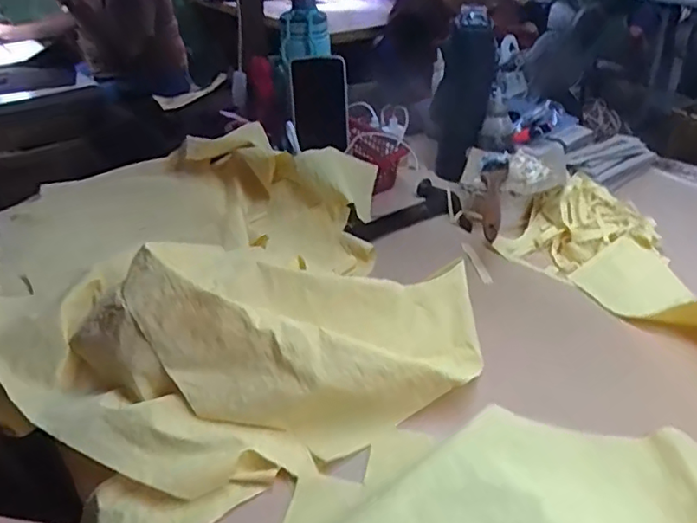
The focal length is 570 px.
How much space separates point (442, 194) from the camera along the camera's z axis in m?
0.818

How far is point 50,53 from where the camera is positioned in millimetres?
1507

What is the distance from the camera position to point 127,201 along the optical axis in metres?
0.783

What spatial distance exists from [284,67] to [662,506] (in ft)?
2.277

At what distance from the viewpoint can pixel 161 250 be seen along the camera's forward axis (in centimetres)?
54.8

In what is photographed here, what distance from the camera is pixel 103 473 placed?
0.461 meters

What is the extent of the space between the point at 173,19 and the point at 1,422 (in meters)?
1.260

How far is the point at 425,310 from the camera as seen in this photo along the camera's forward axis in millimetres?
563

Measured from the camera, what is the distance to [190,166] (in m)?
0.807

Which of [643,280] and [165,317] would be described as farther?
[643,280]

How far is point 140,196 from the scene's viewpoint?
78.8 centimetres

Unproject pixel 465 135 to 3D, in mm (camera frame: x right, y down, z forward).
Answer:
(183, -197, 886)

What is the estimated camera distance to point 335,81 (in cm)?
78.2

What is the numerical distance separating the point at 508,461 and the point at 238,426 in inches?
8.95

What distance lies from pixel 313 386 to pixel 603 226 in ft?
1.422

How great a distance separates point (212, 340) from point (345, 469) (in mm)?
157

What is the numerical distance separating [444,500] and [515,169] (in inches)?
18.49

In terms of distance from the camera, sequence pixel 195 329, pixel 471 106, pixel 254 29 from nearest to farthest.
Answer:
pixel 195 329 → pixel 471 106 → pixel 254 29

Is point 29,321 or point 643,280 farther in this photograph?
point 643,280

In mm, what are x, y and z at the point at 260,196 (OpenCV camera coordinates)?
(-121, -90, 793)

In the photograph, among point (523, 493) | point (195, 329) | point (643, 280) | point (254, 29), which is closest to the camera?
point (523, 493)

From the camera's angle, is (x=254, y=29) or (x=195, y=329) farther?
(x=254, y=29)

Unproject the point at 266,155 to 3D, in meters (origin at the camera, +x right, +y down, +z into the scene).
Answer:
(-0.106, -0.138, 0.749)
